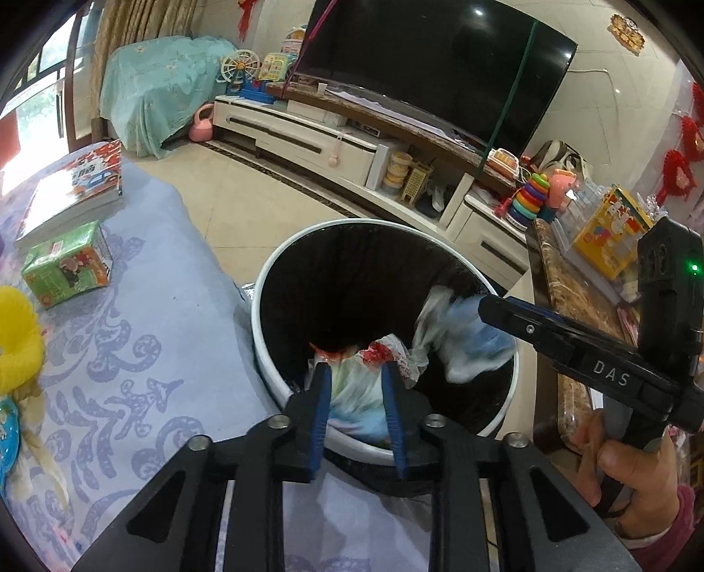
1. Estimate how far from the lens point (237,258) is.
Around 81 centimetres
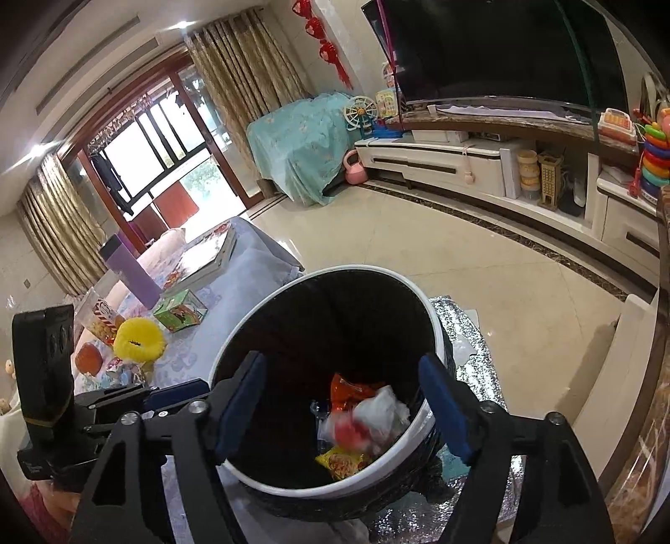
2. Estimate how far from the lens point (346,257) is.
Around 114 centimetres
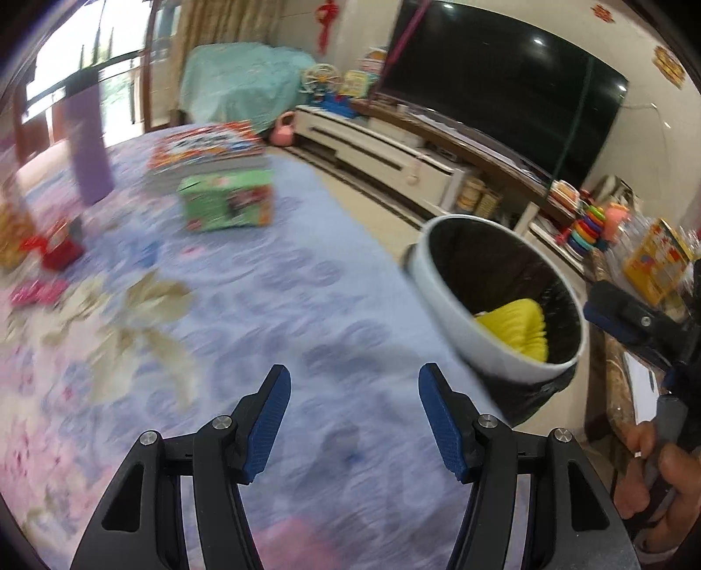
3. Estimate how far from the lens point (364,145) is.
Around 118 centimetres
